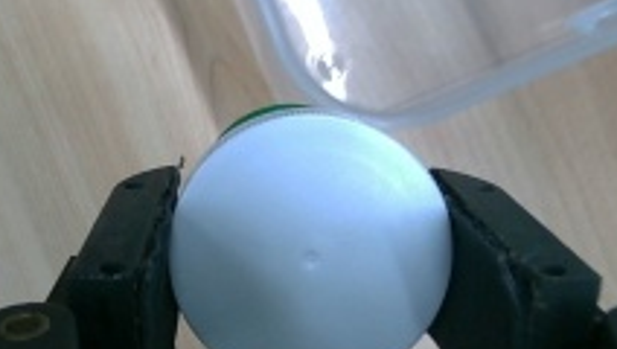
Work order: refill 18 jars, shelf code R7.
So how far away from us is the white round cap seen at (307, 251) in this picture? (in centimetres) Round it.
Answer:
9 centimetres from the camera.
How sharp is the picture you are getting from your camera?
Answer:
The picture is somewhat soft and low in resolution, though the main shapes are still clear.
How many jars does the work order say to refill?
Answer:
The work order says to refill 18 jars.
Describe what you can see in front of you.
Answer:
A container with a round white lid sits between two black gripper fingers, with a bit of green showing behind the lid's edge. Part of a clear plastic container is at the top right, and the surface below is light wood grain.
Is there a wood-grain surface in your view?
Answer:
Yes, there is.
